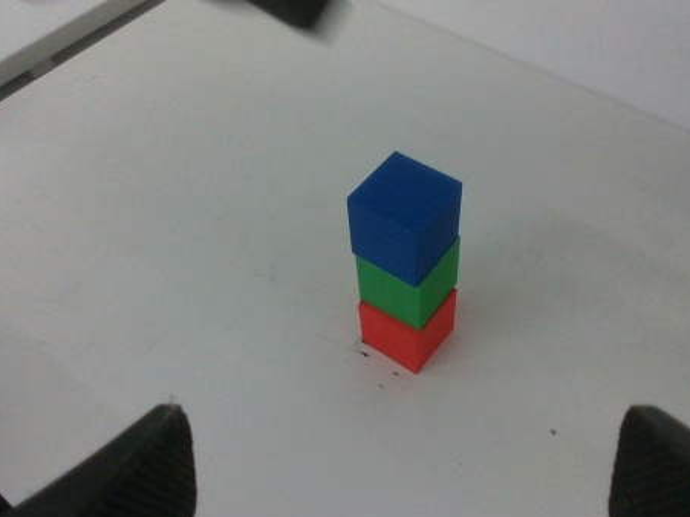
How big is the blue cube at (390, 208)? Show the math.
Physical span: about 7.0 cm
Edges: (355, 190), (453, 243)
Apparent span = sqrt((453 - 355)^2 + (243 - 190)^2) = 111 px
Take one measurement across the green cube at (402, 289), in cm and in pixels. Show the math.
Physical span: about 6.5 cm
Edges: (360, 298), (456, 280)
Apparent span = sqrt((456 - 360)^2 + (298 - 280)^2) = 98 px
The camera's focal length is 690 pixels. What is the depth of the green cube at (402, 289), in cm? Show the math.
Depth = focal length * physical span / apparent span = 690 * 6.5 / 98 = 45.8 cm
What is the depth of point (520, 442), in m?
0.46
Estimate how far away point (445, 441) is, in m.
0.47
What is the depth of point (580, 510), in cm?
43.7
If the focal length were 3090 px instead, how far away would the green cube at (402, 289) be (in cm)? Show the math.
Depth = focal length * physical span / apparent span = 3090 * 6.5 / 98 = 204.9 cm
